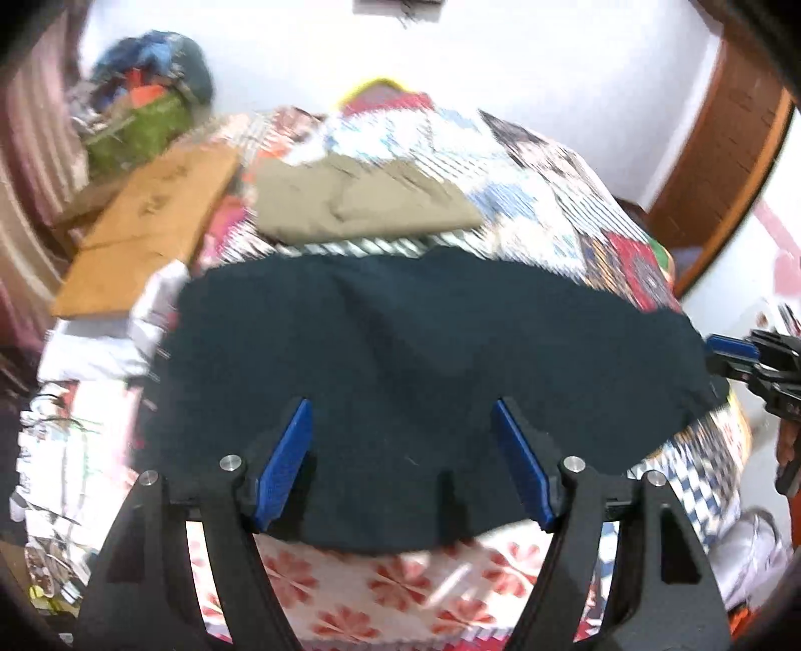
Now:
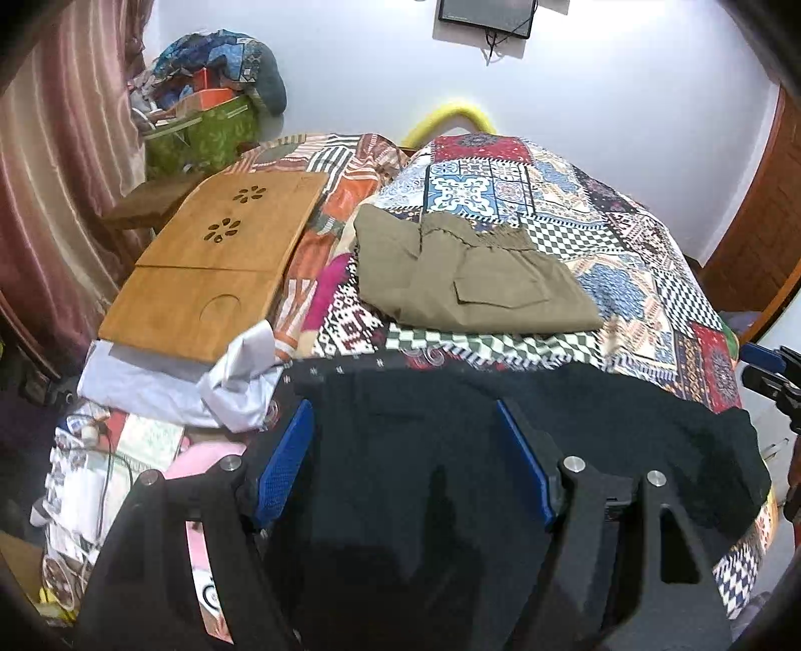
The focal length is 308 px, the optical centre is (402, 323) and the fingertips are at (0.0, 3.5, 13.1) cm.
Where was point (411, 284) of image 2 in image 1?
[295, 210]
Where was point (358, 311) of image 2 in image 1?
[254, 241]
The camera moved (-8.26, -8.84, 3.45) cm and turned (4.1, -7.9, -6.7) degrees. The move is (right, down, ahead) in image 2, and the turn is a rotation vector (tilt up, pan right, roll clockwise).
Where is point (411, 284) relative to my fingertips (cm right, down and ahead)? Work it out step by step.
Match in image 1: (295, 210)
Lens distortion: too large to triangulate
Depth ≈ 35.1 cm
Right of the camera = (x - centre x) · depth / focal length = (411 - 402) · 35.1 / 308 = 1.0 cm
Down from the camera = (y - centre y) · depth / focal length = (284 - 323) · 35.1 / 308 = -4.4 cm
Offset = (right, down, depth) - fingertips = (1.0, -4.4, 35.1) - (0.0, 3.5, 13.1) = (1.0, -7.9, 22.0) cm
Between the fingers? no
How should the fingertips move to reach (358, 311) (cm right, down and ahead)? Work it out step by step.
Match in image 1: (254, 241)
Lens distortion: too large to triangulate
Depth ≈ 36.0 cm
Right of the camera = (x - centre x) · depth / focal length = (358 - 402) · 36.0 / 308 = -5.1 cm
Down from the camera = (y - centre y) · depth / focal length = (311 - 323) · 36.0 / 308 = -1.4 cm
Offset = (right, down, depth) - fingertips = (-5.1, -1.4, 36.0) - (0.0, 3.5, 13.1) = (-5.1, -4.9, 22.9) cm
Between the fingers? no
